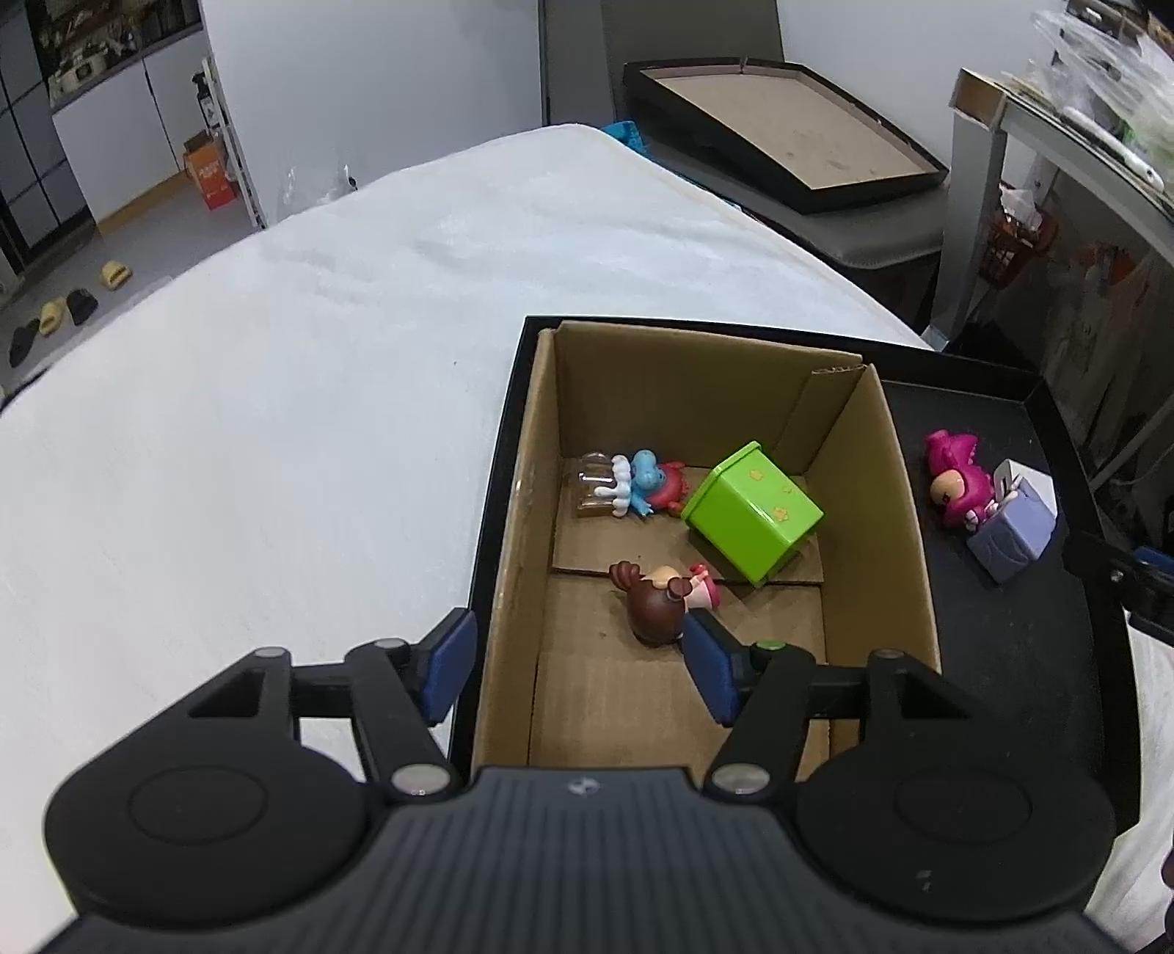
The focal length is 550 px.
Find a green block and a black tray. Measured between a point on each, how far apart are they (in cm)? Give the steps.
Green block: pixel (748, 508), depth ≈ 21.9 cm
Black tray: pixel (1021, 660), depth ≈ 22.4 cm
Difference across the image ≈ 20.2 cm
Depth difference = 22.4 − 21.9 = 0.5 cm
Distance = √(difference across the image² + depth difference²) = √(20.2² + 0.5²) = 20.2 cm
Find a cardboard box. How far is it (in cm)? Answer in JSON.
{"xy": [572, 690], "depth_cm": 22.2}
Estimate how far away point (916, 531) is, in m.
0.168
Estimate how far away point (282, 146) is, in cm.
99.7
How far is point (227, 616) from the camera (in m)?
0.247
